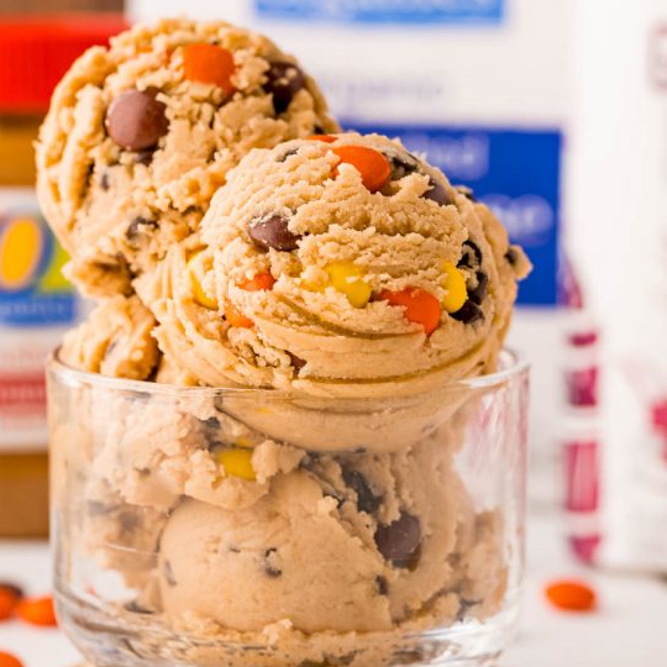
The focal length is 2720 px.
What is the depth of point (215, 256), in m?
0.466
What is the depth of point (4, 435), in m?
0.653
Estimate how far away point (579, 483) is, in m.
0.648
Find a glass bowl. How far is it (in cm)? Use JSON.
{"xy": [289, 542], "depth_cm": 46.8}
